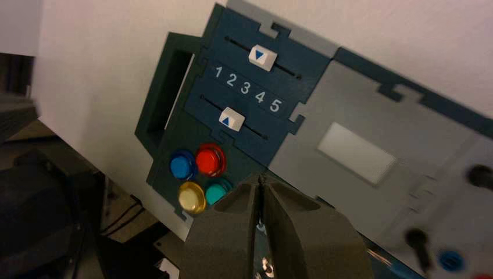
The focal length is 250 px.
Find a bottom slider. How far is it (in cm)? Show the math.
Position in the image: (231, 119)
Edges: (221, 114), (242, 124)
Size in pixels = √((242 - 221)² + (124 - 114)²) = 23 px
Physical size ≈ 2.0 cm
Depth = focal length × physical size / size in pixels = 250 × 2.0 / 23 = 21.7 cm
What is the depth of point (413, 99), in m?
0.161
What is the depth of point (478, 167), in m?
0.151
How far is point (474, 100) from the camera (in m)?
0.214
